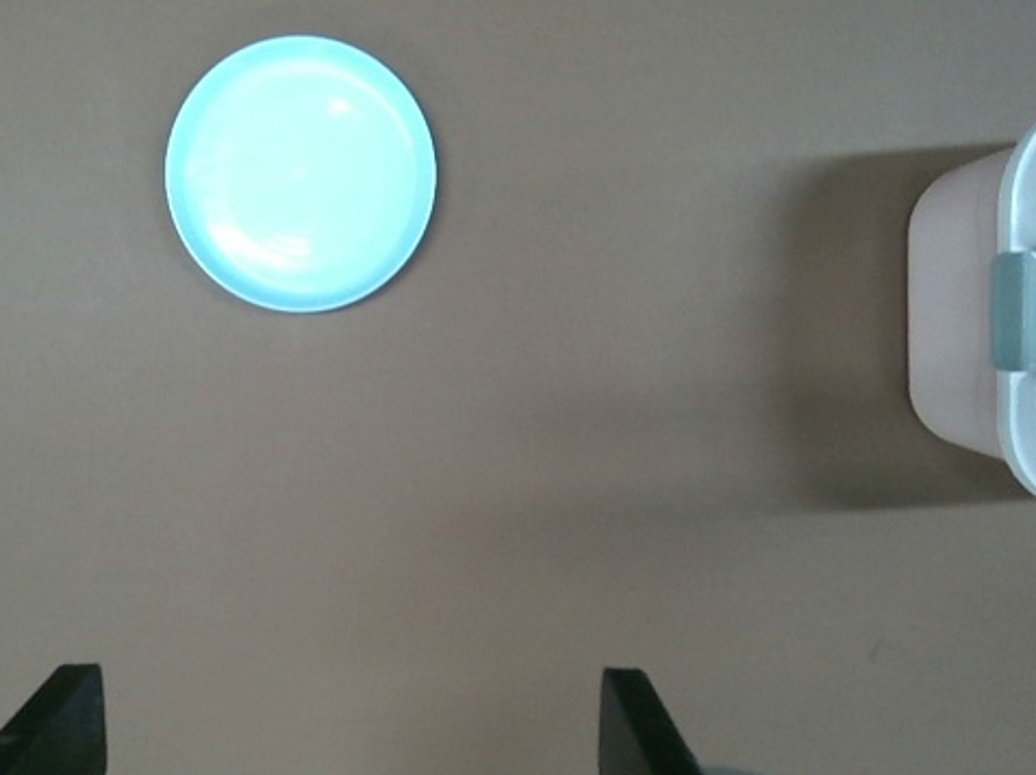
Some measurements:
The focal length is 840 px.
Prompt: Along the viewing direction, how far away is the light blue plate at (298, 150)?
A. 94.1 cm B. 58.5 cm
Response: B

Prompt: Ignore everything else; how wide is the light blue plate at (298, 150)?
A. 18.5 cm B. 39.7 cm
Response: A

